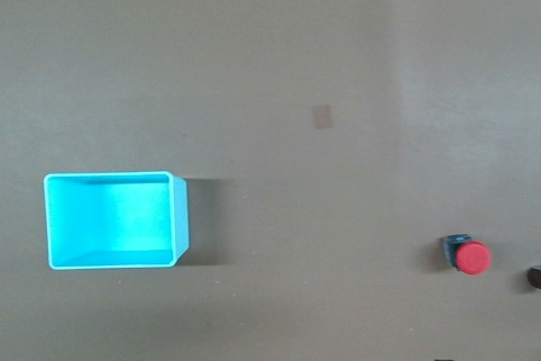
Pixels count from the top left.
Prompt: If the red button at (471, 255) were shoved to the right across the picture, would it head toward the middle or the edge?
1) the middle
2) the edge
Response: 2

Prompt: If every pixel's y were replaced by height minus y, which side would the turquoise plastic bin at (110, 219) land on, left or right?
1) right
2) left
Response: 2

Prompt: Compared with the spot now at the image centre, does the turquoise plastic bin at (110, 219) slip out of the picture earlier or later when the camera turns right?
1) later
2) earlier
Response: 2

